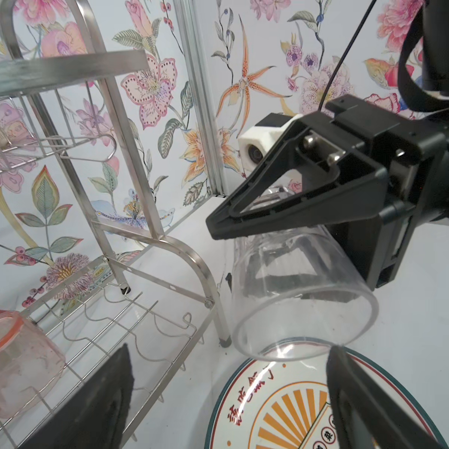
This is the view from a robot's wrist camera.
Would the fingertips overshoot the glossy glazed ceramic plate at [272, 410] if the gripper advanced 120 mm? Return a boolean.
True
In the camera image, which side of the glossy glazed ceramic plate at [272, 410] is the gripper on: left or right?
left
